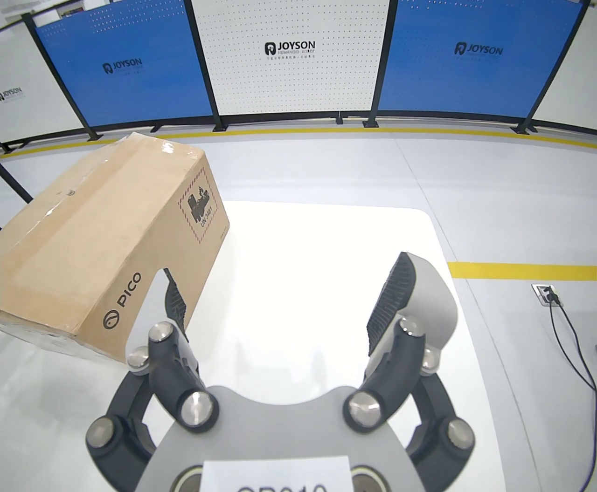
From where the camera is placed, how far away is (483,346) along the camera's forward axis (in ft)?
2.983

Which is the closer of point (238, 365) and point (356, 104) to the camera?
point (238, 365)

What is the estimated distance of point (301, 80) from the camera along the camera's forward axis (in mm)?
1920

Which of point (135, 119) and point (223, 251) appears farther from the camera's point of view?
point (135, 119)

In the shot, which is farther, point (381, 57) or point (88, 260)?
point (381, 57)

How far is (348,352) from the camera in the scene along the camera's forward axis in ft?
1.037

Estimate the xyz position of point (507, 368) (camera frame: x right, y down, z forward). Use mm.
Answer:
(896, 472, 851)

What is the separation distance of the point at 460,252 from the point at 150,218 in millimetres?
1450

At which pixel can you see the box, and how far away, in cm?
[107,242], 23.6 cm

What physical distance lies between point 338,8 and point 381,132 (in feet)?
3.254

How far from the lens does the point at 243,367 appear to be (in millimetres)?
315

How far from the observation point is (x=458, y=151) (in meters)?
1.778

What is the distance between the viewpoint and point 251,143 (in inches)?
79.65

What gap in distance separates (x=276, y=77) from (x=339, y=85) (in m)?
0.565

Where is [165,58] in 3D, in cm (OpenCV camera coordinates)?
(-102.0, -164.9, 182.4)

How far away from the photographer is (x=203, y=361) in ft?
1.062

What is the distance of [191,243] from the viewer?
1.122 ft

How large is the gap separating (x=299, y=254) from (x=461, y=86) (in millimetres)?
2500
